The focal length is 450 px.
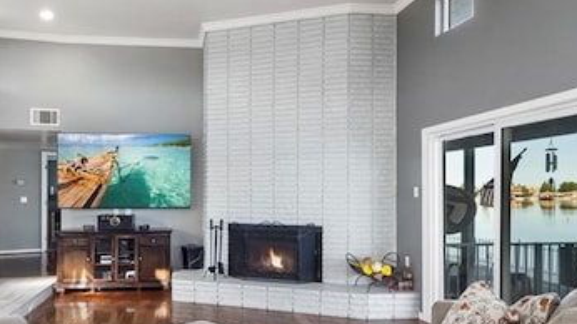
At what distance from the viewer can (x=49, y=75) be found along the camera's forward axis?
216 inches

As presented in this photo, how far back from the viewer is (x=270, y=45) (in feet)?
17.3

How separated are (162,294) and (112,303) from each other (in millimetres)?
665

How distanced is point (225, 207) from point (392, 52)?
253 centimetres

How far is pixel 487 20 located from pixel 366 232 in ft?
7.52

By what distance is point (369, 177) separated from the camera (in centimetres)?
506

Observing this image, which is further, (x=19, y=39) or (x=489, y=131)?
(x=19, y=39)

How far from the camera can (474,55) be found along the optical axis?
4.03 metres

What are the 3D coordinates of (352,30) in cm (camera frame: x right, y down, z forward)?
(64, -140, 511)

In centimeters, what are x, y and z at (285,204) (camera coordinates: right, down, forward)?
(-6, 49, 514)

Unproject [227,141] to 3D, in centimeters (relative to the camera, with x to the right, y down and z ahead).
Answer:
(-75, -24, 532)

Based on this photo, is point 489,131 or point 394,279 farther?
point 394,279

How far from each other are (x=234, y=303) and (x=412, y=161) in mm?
2405

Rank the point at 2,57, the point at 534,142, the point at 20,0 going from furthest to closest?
the point at 2,57
the point at 20,0
the point at 534,142

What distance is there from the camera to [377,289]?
470cm

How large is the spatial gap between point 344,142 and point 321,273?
4.75 feet

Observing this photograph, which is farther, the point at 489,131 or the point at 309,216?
the point at 309,216

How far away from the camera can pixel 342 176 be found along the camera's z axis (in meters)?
5.04

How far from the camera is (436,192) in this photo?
15.0ft

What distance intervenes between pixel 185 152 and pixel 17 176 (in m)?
4.35

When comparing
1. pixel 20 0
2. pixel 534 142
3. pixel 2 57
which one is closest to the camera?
pixel 534 142

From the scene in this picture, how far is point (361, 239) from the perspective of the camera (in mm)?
5006

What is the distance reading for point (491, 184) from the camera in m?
3.97
